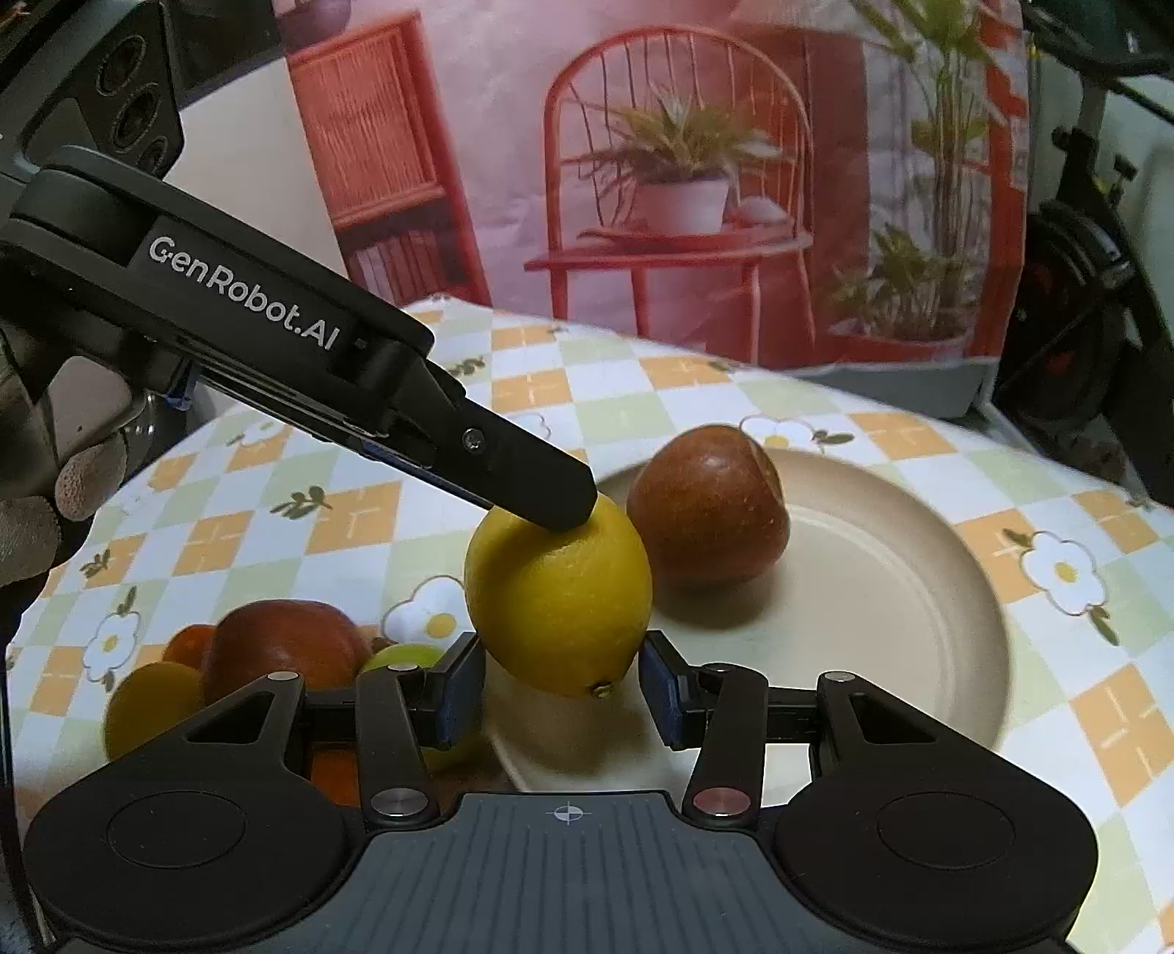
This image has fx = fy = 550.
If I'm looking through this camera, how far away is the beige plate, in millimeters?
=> It's 196 mm away.
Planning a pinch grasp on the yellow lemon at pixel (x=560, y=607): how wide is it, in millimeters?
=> It's about 46 mm across.
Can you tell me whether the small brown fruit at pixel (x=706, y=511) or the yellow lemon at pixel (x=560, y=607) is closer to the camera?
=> The yellow lemon, it seems.
